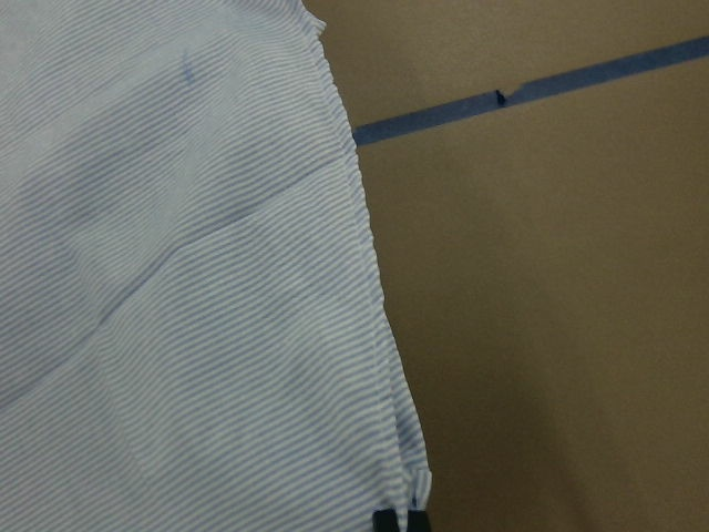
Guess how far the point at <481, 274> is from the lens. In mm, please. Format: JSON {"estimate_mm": 222}
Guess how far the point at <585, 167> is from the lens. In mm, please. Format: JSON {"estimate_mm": 228}
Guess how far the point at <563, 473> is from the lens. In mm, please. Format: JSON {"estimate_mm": 201}
